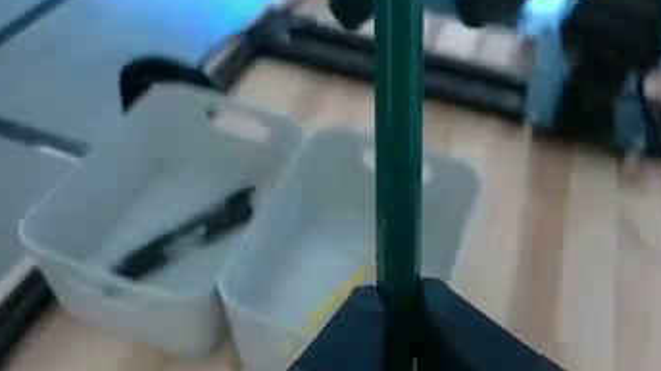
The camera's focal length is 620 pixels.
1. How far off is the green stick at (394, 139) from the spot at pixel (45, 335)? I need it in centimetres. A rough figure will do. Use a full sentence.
The estimated distance from the green stick at (394, 139) to the spot at pixel (45, 335) is 41 cm.
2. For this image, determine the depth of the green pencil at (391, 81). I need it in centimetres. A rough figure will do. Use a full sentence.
The camera is separated from the green pencil at (391, 81) by 9 cm.
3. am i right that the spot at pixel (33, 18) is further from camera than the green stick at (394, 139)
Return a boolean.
true
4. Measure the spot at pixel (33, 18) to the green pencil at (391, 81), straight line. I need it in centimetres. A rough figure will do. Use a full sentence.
The Euclidean distance from the spot at pixel (33, 18) to the green pencil at (391, 81) measures 263 cm.
